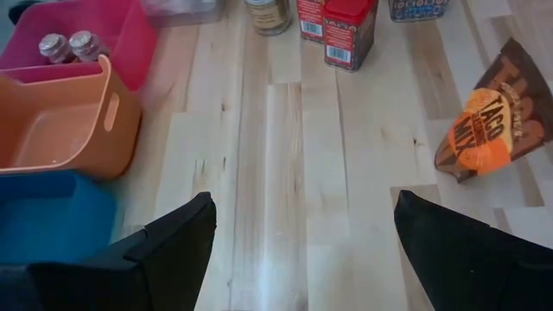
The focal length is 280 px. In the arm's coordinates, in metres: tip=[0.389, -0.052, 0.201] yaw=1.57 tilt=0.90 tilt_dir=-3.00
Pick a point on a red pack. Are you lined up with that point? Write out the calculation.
Red pack: at (348, 15)
Where the gripper would land if lowered vertically: (324, 276)
Error right in the image: about 0.049 m
Error up in the image: about 0.231 m
Image right, in the arm's axes = (cos(yaw), sin(yaw)) = (cos(1.57), sin(1.57)) = (0.001, 1.000)
Image up, in the arm's axes = (-sin(yaw), cos(yaw)) = (-1.000, 0.001)
Move = error right * image right + error up * image up = 0.049 * (0.001, 1.000) + 0.231 * (-1.000, 0.001) = (-0.231, 0.049) m
Target = tip + move = (0.389, -0.052) + (-0.231, 0.049) = (0.158, -0.003) m
Length of the move = sqrt((-0.231)^2 + 0.049^2) = 0.236 m
Lined up (within 0.02 m)? 0.236 >= 0.02, so no
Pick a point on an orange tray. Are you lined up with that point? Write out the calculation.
Orange tray: at (70, 117)
Where the gripper would land if lowered vertically: (324, 276)
Error right in the image: about -0.344 m
Error up in the image: about 0.218 m
Image right, in the arm's axes = (cos(yaw), sin(yaw)) = (cos(1.57), sin(1.57)) = (0.001, 1.000)
Image up, in the arm's axes = (-sin(yaw), cos(yaw)) = (-1.000, 0.001)
Move = error right * image right + error up * image up = -0.344 * (0.001, 1.000) + 0.218 * (-1.000, 0.001) = (-0.218, -0.344) m
Target = tip + move = (0.389, -0.052) + (-0.218, -0.344) = (0.171, -0.396) m
Length of the move = sqrt((-0.218)^2 + (-0.344)^2) = 0.407 m
Lined up (within 0.02 m)? 0.407 >= 0.02, so no
